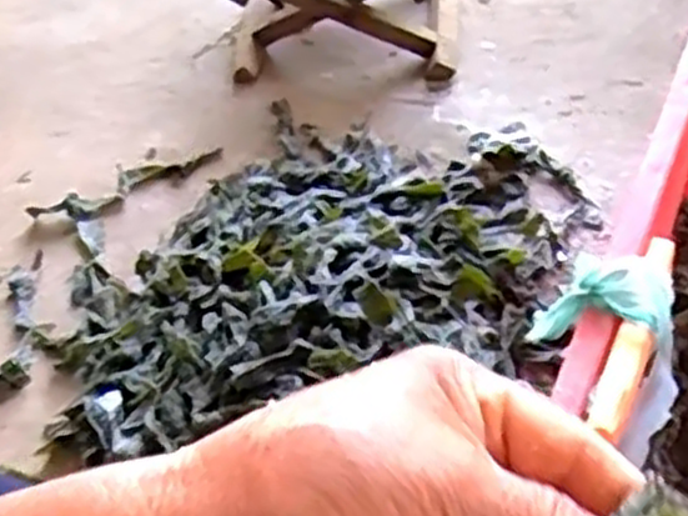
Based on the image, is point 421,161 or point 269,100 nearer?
point 421,161

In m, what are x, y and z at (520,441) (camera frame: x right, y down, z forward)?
(0.043, 0.045, 0.228)

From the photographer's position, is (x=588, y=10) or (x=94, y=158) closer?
(x=94, y=158)

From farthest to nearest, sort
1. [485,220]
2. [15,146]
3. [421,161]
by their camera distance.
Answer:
[15,146], [421,161], [485,220]

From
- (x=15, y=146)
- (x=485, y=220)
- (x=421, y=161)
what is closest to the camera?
(x=485, y=220)

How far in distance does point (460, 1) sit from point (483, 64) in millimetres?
110

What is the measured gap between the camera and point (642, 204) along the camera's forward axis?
50.2cm

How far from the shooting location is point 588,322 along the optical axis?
45.1 centimetres

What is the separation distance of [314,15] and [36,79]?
349mm

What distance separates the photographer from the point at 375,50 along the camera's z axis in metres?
1.098

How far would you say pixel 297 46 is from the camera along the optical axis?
111.4cm

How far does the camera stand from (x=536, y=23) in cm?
113.1

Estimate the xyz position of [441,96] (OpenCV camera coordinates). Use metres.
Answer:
(0.110, -0.183, 1.043)

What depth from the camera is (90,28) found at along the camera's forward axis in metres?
1.204

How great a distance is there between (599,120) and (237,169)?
39.6 centimetres

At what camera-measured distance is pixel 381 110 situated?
1033 mm

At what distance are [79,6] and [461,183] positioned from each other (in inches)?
24.09

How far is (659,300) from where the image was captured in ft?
1.470

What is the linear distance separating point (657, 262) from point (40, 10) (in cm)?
94.0

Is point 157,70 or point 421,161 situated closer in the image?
point 421,161

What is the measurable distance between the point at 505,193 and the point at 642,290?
477mm

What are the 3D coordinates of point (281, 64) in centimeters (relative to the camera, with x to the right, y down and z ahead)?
(-7.5, -23.2, 110.2)

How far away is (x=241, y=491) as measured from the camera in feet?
0.669
